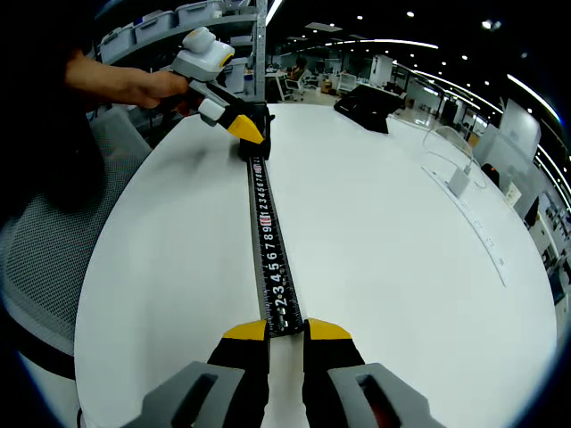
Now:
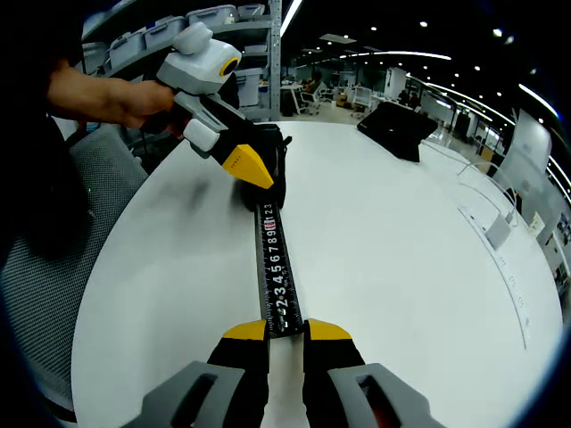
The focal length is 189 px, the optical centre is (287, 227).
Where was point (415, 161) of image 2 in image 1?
[384, 133]
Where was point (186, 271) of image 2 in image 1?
[197, 200]
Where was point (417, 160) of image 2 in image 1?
[385, 132]
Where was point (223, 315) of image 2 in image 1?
[226, 222]
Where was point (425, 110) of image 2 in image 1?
[411, 96]
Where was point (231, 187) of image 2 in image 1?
[228, 150]
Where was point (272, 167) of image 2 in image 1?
[262, 129]
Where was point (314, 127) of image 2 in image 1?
[296, 109]
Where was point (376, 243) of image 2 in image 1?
[341, 180]
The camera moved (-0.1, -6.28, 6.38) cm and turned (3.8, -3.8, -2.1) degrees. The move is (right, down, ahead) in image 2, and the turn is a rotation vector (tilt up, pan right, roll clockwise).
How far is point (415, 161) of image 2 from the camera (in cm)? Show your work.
Same point in image 1: (384, 133)
Lens distortion: too large to triangulate
Depth ≈ 36.3 cm
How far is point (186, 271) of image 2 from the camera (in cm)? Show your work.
Same point in image 1: (197, 200)
Lens distortion: too large to triangulate
Depth ≈ 15.5 cm
